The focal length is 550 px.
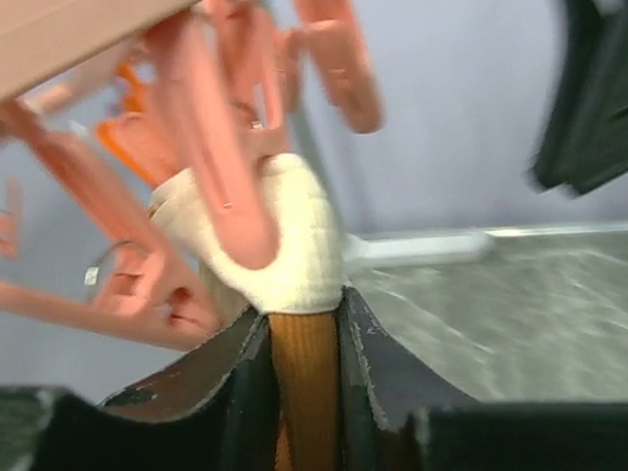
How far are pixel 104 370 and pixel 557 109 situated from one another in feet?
1.699

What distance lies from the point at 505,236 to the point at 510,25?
252mm

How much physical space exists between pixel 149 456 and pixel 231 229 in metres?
0.073

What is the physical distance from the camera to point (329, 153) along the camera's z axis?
0.754 meters

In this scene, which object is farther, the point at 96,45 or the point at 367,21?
the point at 367,21

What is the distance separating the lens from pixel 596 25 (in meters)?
0.269

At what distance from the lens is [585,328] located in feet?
1.761

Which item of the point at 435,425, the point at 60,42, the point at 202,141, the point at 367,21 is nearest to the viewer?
the point at 435,425

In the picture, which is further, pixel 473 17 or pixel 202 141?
pixel 473 17

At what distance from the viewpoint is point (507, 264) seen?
639 mm

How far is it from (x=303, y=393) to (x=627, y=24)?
0.198m

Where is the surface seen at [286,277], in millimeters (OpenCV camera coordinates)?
(-6, 9, 118)

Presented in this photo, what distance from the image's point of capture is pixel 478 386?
523 mm

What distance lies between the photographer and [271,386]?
10.4 cm

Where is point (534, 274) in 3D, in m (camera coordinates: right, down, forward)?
(0.253, 0.045, 0.615)

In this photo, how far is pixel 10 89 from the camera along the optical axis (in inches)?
3.23

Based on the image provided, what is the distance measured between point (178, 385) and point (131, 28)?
5.9cm

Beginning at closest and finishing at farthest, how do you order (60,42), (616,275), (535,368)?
(60,42)
(535,368)
(616,275)

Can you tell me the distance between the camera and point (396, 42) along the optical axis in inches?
24.81

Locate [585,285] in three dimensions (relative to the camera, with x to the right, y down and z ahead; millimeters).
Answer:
(296, 54, 580)

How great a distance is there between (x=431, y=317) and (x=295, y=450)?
1.685 ft

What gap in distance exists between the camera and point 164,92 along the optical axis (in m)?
0.108

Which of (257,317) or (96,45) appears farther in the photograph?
(257,317)
